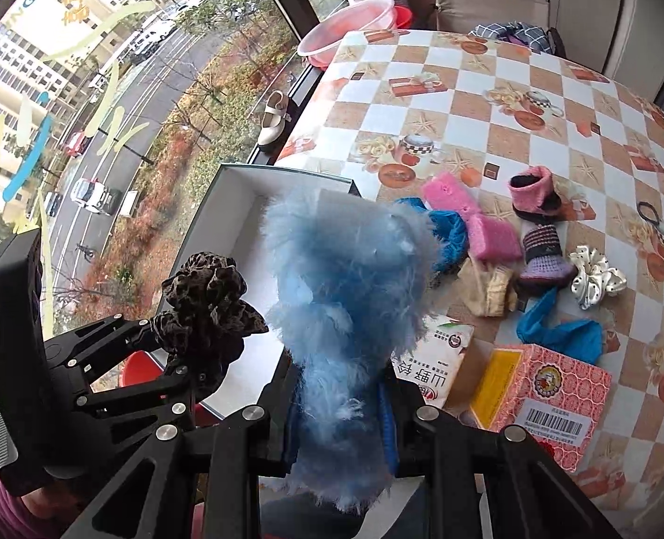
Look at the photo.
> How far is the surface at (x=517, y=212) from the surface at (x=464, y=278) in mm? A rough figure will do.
120 mm
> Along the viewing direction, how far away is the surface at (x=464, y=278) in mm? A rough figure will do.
289 mm
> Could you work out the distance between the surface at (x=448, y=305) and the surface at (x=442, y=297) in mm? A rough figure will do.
11 mm
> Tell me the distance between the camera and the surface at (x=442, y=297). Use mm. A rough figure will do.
322 mm
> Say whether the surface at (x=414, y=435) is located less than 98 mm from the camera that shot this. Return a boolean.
True
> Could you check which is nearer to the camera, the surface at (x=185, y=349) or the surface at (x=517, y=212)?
The surface at (x=185, y=349)
